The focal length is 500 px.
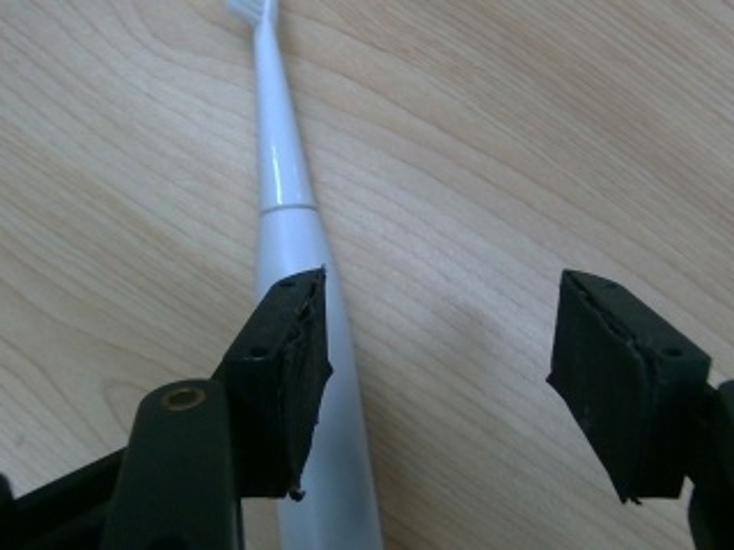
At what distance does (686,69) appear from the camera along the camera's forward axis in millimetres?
156

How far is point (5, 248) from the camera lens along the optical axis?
15.3 cm

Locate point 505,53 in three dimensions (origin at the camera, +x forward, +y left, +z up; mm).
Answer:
(158, -45, 72)

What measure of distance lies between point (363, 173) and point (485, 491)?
0.332 ft

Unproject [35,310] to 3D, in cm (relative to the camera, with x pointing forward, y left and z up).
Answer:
(15.0, 9.6, -1.0)

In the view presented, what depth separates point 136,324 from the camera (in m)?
0.15

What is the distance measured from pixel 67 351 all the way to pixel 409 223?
0.347 feet

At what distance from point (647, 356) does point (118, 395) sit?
0.452ft

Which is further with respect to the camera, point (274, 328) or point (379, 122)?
point (379, 122)

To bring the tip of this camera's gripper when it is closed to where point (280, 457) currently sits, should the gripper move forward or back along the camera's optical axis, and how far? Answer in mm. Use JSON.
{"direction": "back", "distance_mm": 39}

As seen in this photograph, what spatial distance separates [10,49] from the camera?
0.16 metres

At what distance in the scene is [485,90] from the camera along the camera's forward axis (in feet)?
0.51

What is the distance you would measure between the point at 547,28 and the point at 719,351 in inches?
4.58

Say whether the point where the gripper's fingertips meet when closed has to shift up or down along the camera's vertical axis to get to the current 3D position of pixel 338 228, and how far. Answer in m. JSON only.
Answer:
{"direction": "up", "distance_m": 0.021}

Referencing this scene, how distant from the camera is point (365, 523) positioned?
0.415ft

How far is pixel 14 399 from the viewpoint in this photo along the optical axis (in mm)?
147

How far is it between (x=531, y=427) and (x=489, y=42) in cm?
12.2

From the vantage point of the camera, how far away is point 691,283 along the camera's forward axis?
148 mm

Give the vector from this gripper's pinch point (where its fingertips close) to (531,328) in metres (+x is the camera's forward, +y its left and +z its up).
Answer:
(0.035, -0.033, -0.010)

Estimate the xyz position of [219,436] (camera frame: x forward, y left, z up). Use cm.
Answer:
(6.1, 1.7, -1.9)

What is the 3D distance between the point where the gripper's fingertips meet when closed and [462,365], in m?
0.04

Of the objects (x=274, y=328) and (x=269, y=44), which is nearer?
(x=274, y=328)

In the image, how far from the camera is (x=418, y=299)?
149 millimetres

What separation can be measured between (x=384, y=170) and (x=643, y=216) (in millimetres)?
83
